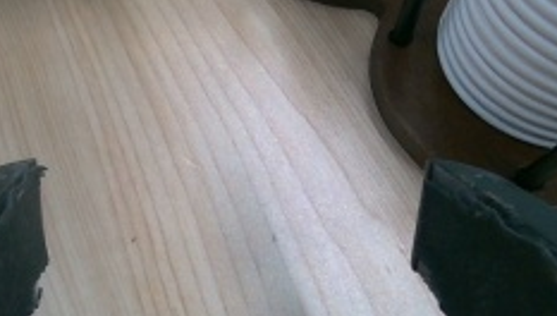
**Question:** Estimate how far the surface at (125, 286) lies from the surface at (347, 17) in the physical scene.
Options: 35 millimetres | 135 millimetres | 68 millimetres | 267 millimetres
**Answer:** 135 millimetres

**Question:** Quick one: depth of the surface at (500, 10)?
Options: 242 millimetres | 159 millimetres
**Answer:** 159 millimetres

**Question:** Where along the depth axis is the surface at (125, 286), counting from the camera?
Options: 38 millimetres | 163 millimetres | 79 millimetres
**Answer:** 163 millimetres

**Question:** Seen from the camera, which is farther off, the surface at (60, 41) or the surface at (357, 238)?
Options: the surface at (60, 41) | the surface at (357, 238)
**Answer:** the surface at (60, 41)

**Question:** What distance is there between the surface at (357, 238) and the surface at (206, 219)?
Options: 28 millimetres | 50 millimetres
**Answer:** 50 millimetres

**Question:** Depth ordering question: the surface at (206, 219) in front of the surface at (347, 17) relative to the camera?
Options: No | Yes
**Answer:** Yes

